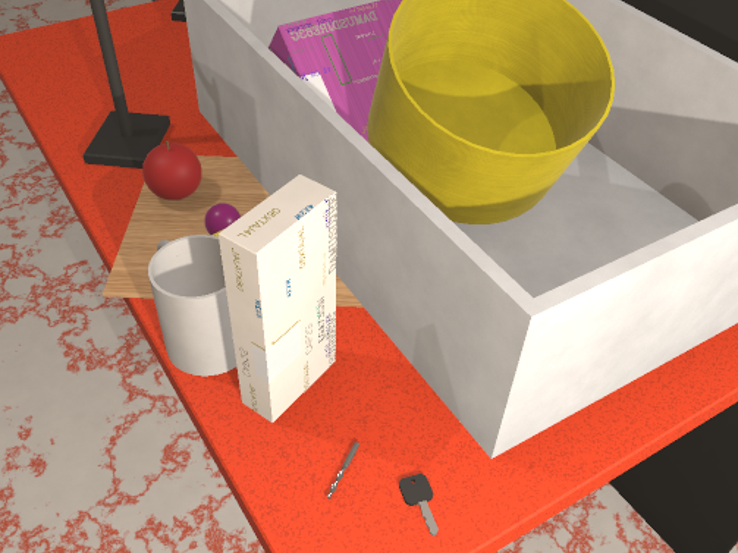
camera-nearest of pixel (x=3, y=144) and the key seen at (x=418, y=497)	The key seen at (x=418, y=497)
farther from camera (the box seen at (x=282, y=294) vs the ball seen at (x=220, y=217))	The ball
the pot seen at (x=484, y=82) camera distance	78.1 cm
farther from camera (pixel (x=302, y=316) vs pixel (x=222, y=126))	Pixel (x=222, y=126)
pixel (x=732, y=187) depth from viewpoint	78.7 cm
